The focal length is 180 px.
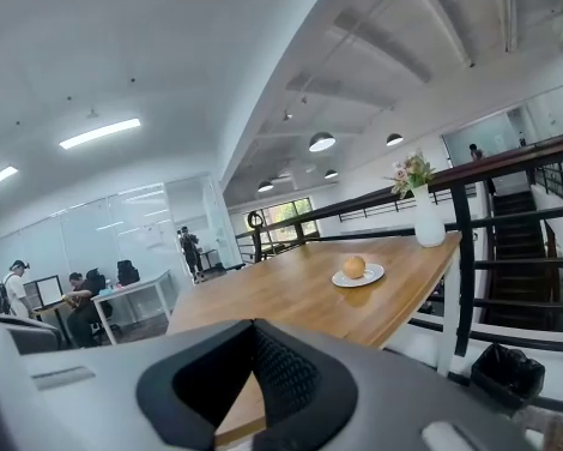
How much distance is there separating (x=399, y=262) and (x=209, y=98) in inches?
142.28

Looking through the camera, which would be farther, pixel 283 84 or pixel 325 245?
pixel 283 84

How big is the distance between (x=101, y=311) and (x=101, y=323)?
0.764 m

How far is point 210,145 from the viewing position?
11.306 feet

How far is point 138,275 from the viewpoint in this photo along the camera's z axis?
2185 millimetres

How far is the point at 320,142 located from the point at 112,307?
183.95 inches

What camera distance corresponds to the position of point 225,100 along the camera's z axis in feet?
7.248

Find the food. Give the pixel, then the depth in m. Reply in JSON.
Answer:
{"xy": [355, 268], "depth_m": 0.494}

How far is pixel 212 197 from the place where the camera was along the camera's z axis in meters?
3.521

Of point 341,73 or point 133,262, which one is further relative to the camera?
point 341,73

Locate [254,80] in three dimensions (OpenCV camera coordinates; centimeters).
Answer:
(-21.7, -140.3, 148.1)

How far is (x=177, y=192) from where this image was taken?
3588mm

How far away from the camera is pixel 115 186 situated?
8.117 feet

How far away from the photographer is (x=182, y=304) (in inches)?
27.33

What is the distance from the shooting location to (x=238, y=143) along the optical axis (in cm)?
228.7

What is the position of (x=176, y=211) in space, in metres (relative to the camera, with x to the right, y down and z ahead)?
(-2.297, -0.323, 3.560)

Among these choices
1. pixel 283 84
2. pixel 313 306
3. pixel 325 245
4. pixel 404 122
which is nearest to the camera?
pixel 313 306

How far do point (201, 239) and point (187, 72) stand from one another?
336.6 centimetres
